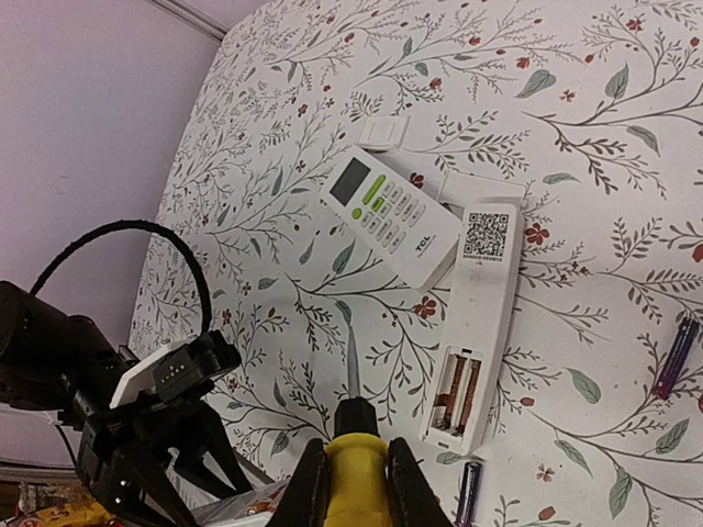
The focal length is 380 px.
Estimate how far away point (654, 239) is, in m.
0.162
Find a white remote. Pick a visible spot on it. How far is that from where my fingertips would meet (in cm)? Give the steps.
Where the fingertips would meet: at (358, 453), depth: about 9.3 cm
White remote: at (409, 230), depth: about 25.3 cm
Ahead = object depth - fingertip depth = 25.3 - 9.3 = 16.0 cm
Right of the fingertips: about 3.6 cm
Down from the fingertips: about -7.4 cm
Total distance = sqrt(ahead^2 + right^2 + down^2) = sqrt(16.0^2 + 3.6^2 + (-7.4)^2) = 18.0 cm
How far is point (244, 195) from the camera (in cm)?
43.6
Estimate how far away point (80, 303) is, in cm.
58.1
